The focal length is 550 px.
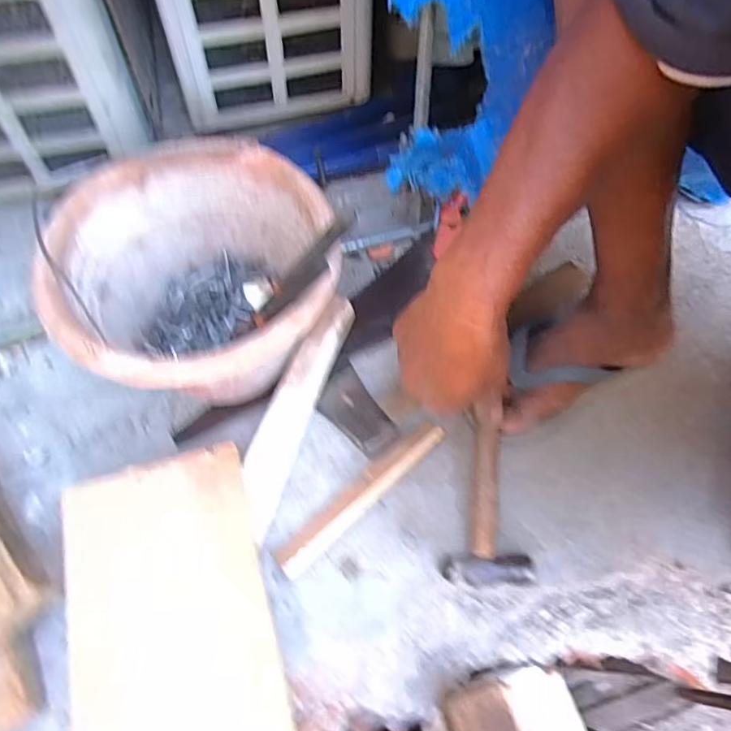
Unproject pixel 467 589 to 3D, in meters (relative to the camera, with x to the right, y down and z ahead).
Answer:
(0.093, 0.204, 0.499)

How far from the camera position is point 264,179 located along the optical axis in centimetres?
52.4

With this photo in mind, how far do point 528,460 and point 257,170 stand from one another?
15.34 inches

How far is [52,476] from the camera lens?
533mm

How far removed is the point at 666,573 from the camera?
51.1 centimetres

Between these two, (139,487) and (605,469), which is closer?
(139,487)

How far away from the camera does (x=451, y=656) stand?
1.646 feet

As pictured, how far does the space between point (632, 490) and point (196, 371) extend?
0.43 metres

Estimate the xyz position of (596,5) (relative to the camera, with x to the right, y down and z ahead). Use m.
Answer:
(0.130, -0.202, 0.307)

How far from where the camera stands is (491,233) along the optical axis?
0.34 meters

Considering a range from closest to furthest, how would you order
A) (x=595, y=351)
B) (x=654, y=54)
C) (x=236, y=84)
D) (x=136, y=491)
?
1. (x=654, y=54)
2. (x=136, y=491)
3. (x=595, y=351)
4. (x=236, y=84)

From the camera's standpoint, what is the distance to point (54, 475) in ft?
1.75

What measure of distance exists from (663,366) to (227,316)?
0.48 meters

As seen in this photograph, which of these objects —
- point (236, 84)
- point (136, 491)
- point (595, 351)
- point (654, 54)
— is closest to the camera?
point (654, 54)

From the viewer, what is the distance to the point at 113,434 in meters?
0.56

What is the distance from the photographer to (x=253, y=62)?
26.56 inches

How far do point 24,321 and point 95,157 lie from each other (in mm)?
212

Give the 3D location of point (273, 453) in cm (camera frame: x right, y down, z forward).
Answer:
(-9.0, 8.6, 53.5)

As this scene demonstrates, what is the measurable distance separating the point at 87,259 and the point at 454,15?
389 millimetres

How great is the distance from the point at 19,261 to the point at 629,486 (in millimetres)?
739

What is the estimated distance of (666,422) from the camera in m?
0.58

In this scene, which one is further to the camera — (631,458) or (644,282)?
(631,458)

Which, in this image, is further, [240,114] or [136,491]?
[240,114]
